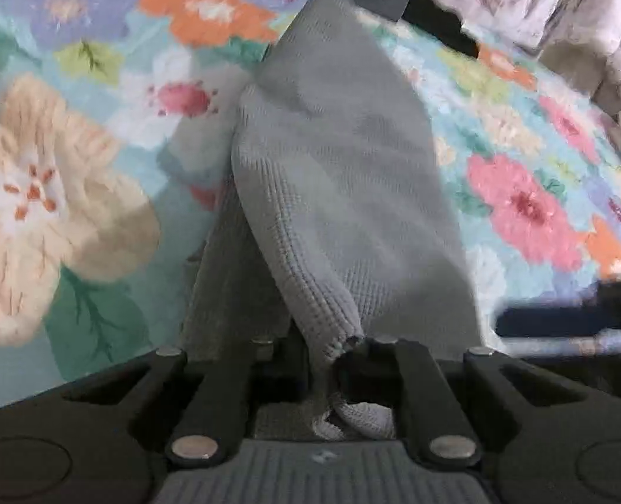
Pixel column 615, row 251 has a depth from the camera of 45.3 centimetres.
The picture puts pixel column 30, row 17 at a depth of 29.3 centimetres.
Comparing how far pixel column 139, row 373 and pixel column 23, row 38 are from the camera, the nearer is pixel column 139, row 373.
